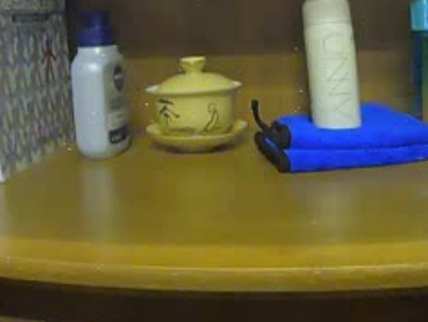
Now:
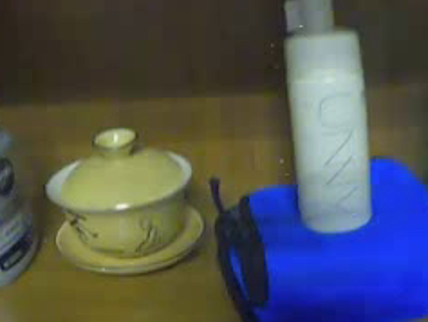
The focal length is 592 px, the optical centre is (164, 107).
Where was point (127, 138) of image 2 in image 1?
[200, 61]
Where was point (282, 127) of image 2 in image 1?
[300, 65]
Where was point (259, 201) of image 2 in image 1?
[284, 117]
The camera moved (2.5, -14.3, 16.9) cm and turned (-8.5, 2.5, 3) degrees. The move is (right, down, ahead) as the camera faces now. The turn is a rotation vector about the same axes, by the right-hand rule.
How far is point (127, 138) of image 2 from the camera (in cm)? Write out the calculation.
Same point in image 1: (200, 61)
Lens distortion: too large to triangulate
Estimated depth ≈ 32.9 cm
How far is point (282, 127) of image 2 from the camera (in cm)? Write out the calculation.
Same point in image 1: (300, 65)
Lens distortion: too large to triangulate
Estimated depth ≈ 40.4 cm
